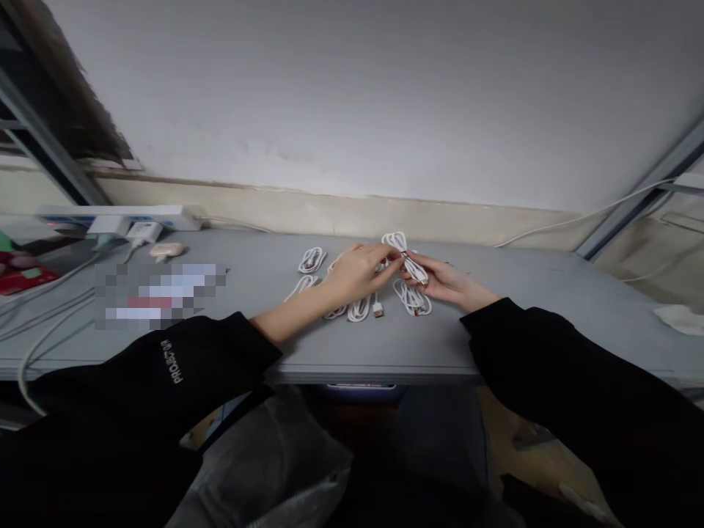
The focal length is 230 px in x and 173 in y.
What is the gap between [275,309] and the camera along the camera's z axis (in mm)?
265

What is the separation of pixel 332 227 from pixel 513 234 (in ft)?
1.457

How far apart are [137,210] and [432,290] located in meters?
0.590

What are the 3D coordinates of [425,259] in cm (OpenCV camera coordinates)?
(10.0, -0.8, 30.3)

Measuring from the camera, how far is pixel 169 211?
51.1 cm

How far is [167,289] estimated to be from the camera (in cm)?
36.5

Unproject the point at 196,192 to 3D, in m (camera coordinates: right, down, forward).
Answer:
(-0.324, -0.201, 0.536)

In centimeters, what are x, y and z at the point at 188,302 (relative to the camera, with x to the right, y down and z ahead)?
(-24.3, 7.6, 38.2)

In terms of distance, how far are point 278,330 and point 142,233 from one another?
0.444 meters

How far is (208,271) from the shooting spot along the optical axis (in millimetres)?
407

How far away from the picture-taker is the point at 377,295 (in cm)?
35.8

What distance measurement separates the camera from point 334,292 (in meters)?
0.264

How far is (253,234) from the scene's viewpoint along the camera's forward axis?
22.85 inches

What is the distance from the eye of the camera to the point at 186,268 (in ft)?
1.272

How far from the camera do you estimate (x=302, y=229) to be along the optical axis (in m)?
0.578
